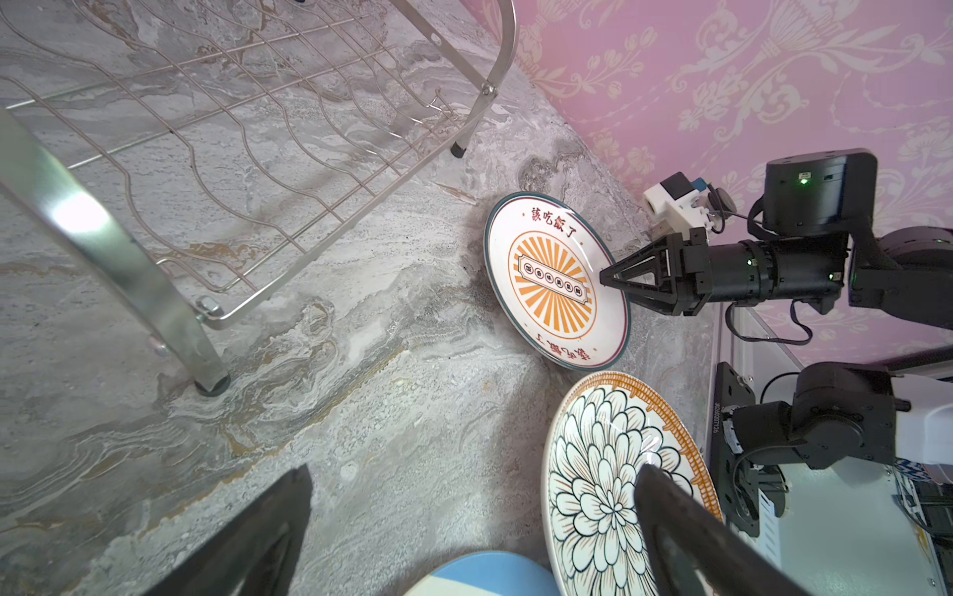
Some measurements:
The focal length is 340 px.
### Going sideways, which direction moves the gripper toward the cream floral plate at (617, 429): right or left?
right

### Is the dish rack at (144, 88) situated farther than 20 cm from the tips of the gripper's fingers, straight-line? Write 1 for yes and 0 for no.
1

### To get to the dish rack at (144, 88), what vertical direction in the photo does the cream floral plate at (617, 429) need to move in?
up

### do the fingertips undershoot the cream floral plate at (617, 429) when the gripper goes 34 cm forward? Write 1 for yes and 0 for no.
0

